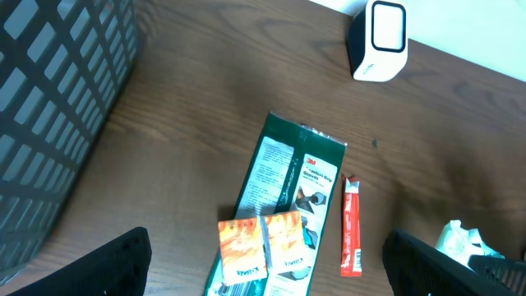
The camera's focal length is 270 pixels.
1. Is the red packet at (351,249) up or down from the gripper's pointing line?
Down
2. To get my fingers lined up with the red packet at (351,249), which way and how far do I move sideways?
Right by 12.9 centimetres
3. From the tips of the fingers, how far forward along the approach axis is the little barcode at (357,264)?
21.0 centimetres
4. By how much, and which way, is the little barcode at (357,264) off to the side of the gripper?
Right by 13.7 centimetres
